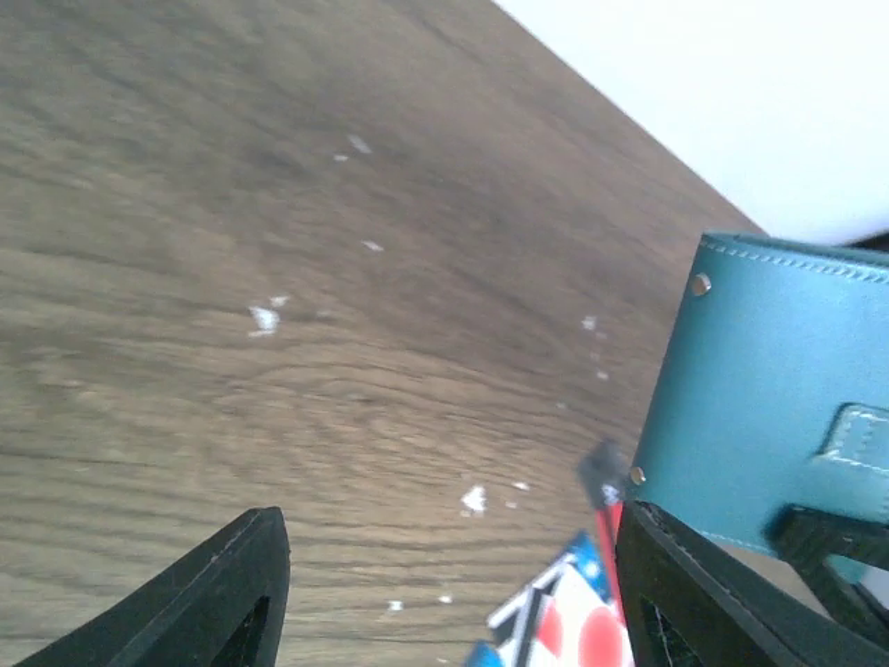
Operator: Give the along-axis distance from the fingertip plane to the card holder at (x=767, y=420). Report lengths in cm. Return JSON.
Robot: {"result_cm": 7.3}
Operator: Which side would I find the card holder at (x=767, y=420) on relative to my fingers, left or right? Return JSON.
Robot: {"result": "right"}
